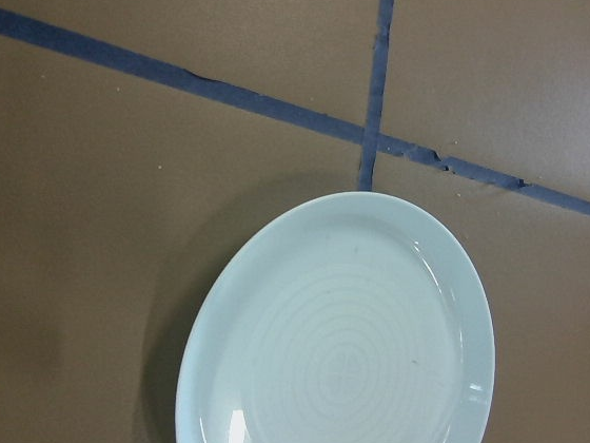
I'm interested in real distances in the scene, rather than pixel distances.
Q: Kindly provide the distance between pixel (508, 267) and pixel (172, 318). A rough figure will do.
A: Around 9 inches.
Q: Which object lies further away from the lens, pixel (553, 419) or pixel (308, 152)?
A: Pixel (553, 419) is the farther one.
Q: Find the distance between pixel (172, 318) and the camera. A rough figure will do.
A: Looks like 8 inches.
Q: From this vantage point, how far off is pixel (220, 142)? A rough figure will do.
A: The depth is 9 inches.
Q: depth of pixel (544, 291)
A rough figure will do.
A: That's 13 inches.
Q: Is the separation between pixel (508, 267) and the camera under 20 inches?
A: Yes
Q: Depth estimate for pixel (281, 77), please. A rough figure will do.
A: About 9 inches.
